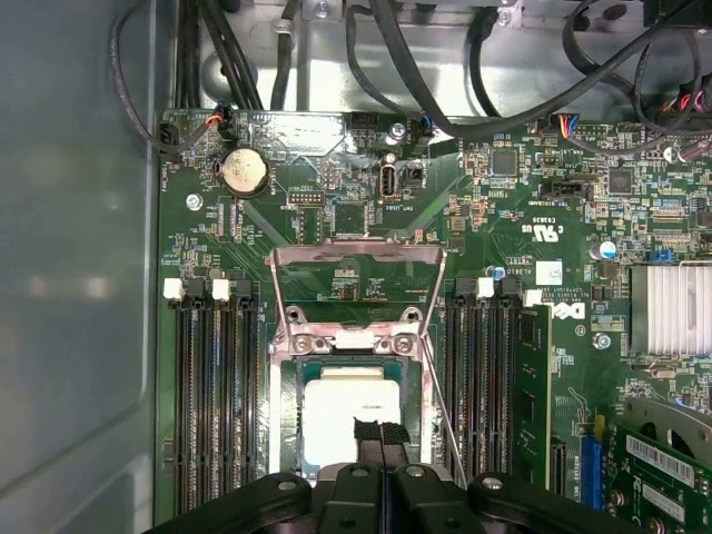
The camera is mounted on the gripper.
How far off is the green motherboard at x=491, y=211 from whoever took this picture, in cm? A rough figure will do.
About 21 cm

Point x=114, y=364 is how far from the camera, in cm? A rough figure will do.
About 17 cm

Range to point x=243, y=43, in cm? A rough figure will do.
About 22 cm

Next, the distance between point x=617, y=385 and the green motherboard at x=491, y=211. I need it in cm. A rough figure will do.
About 11 cm

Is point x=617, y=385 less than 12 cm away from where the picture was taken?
No

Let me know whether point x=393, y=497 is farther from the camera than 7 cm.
Yes

